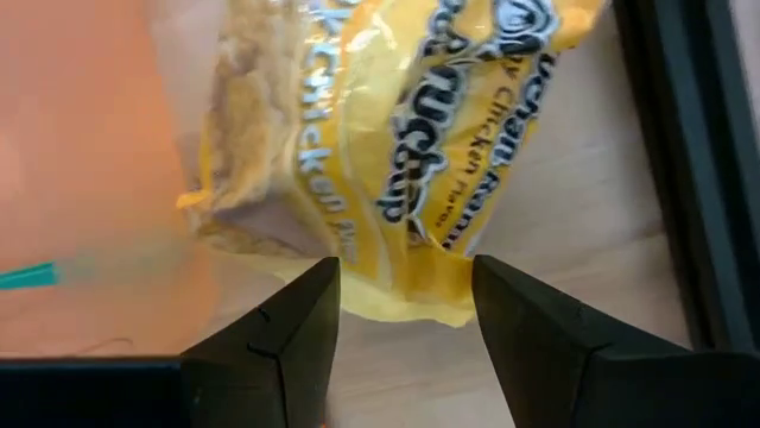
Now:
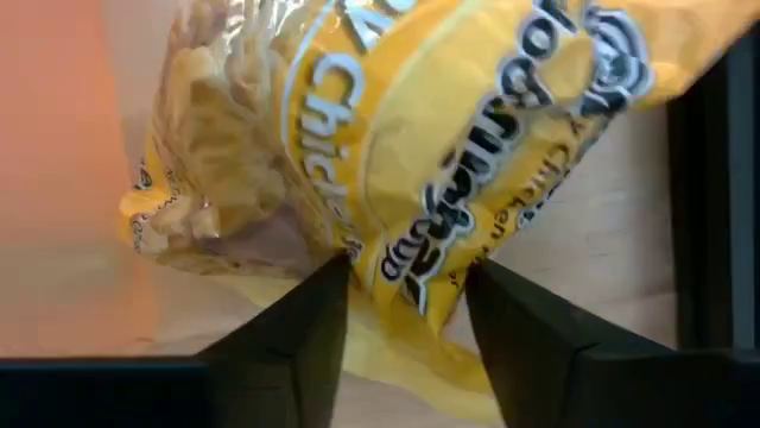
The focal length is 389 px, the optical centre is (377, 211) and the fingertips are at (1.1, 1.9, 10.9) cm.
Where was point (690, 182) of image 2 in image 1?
[656, 127]
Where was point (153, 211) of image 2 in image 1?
[198, 202]
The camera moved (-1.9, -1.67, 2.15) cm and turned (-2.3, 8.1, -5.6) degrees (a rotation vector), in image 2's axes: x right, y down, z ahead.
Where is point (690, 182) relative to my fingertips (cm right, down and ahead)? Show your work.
In image 1: (656, 127)
Lens distortion: small
Without the rotation = (656, 127) rotated by (2.3, -8.1, 5.6) degrees = (589, 141)
Disparity in x = 589 - 690 = -101 px
Pixels from centre = 589 - 377 = 212 px
Depth = (focal length * move right - pixels from centre * move ahead) / disparity = (389 * (-1.9) - 212 * 2.15) / (-101) = (-739.1 - 455.8) / (-101) = -1194.9 / (-101) = 11.8 cm
Right of the camera = (x - centre x) * depth / focal length = (690 - 377) * 11.8 / 389 = 9.5 cm
Down from the camera = (y - centre y) * depth / focal length = (182 - 211) * 11.8 / 389 = -0.9 cm
Offset = (right, down, depth) - fingertips = (9.5, -0.9, 11.8) - (1.1, 1.9, 10.9) = (8.4, -2.8, 0.9) cm
If I closed now, would that point be between the fingertips? no
